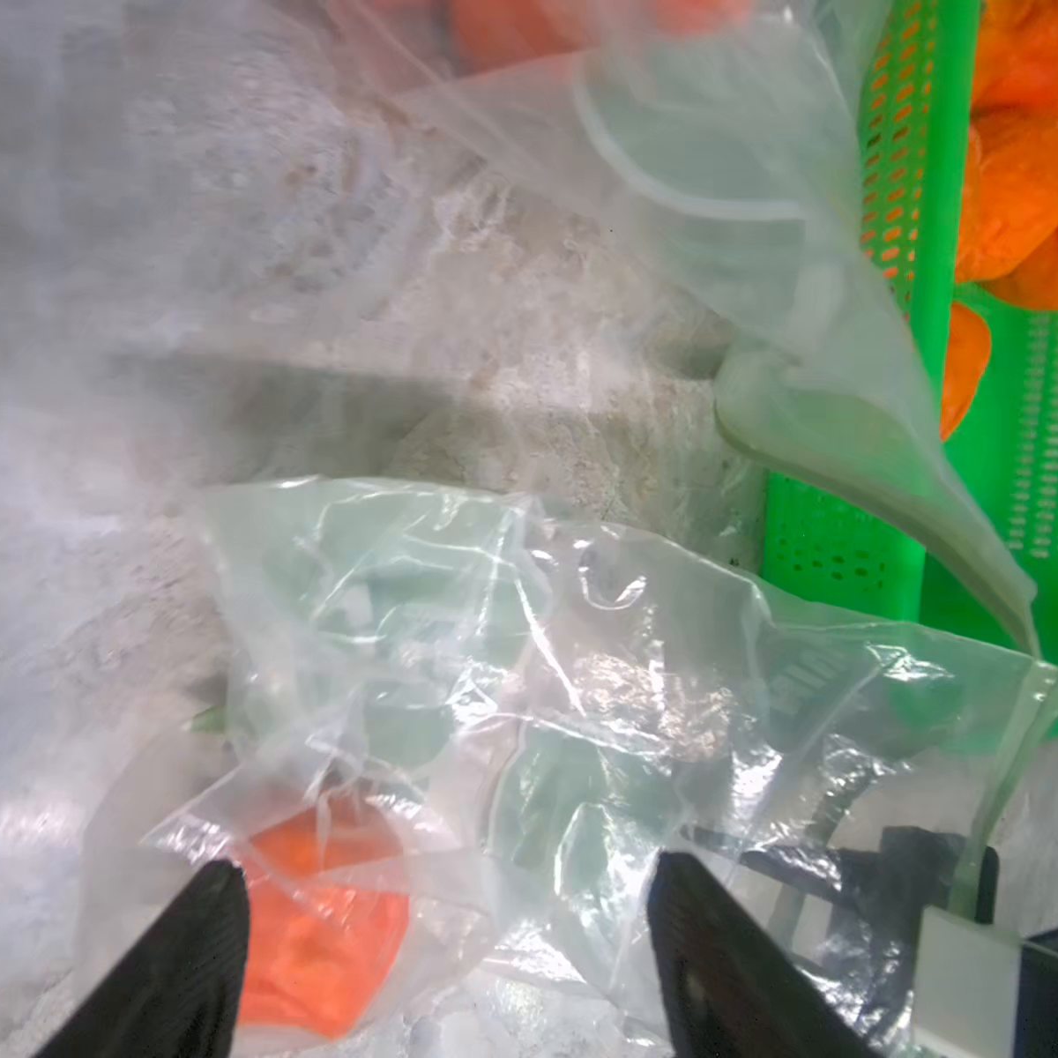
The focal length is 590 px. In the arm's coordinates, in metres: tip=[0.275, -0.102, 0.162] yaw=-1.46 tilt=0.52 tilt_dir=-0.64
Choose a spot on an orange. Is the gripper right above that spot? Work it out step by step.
Orange: at (324, 926)
Where the gripper would land: (307, 637)
Offset right in the picture ~ -0.003 m
Offset up in the picture ~ -0.084 m
Picture right, in the arm's axes = (cos(yaw), sin(yaw)) = (cos(-1.46), sin(-1.46)) = (0.111, -0.994)
Picture up, in the arm's axes = (-sin(yaw), cos(yaw)) = (0.994, 0.111)
Move = offset right * picture right + offset up * picture up = -0.003 * (0.111, -0.994) + (-0.084) * (0.994, 0.111) = (-0.084, -0.006) m
New position = tip + move = (0.275, -0.102) + (-0.084, -0.006) = (0.191, -0.108) m
Distance to move = sqrt((-0.084)**2 + (-0.006)**2) = 0.084 m
Lined up (within 0.02 m)? 0.084 >= 0.02, so no
